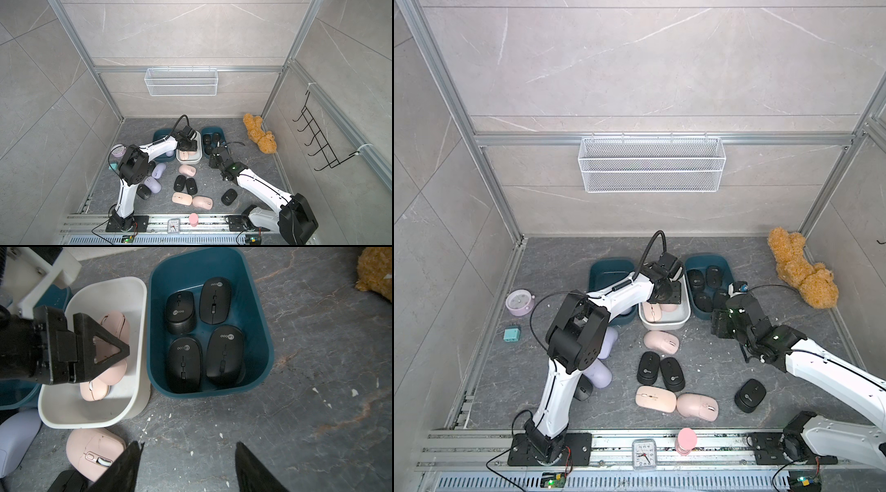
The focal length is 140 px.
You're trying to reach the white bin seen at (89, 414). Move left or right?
Left.
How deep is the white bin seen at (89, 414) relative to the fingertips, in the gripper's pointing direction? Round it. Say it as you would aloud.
Twelve centimetres.
